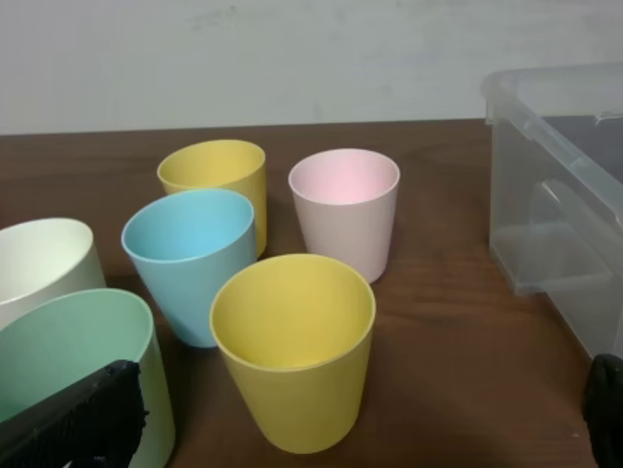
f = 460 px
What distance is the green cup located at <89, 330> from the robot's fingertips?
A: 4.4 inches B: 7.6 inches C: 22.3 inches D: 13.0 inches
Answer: B
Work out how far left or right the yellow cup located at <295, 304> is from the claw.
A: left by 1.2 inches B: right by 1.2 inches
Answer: A
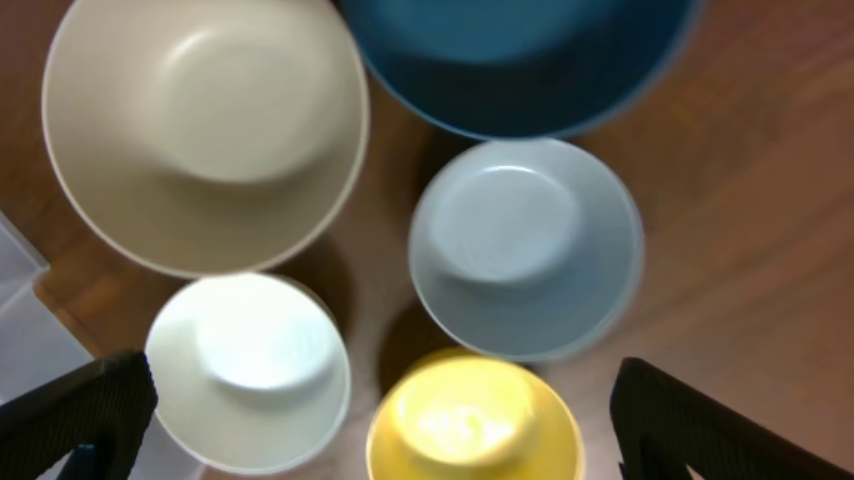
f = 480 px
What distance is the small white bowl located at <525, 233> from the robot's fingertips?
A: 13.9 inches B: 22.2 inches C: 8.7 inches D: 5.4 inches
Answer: C
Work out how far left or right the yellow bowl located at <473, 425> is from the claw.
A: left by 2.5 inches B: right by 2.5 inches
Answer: B
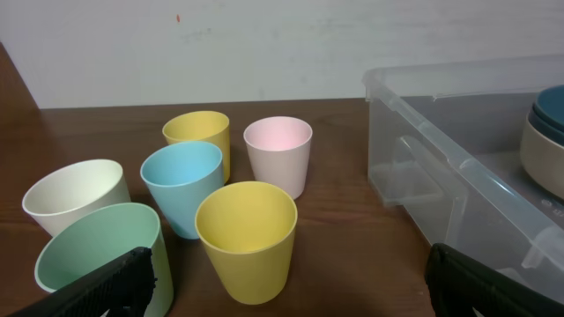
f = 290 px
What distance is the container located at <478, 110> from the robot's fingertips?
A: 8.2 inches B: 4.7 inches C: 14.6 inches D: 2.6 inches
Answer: C
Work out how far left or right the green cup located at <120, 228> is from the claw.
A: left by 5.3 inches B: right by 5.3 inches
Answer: A
